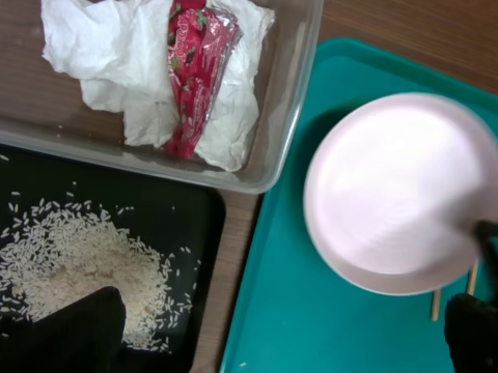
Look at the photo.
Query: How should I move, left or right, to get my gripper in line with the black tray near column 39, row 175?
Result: left
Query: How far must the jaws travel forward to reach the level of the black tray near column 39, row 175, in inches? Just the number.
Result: 7.8
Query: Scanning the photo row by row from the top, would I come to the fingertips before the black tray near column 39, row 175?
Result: no
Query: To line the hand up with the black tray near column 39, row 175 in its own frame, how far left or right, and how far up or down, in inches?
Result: 8.5 left, 1.9 down
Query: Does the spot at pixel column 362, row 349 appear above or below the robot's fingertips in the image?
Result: below
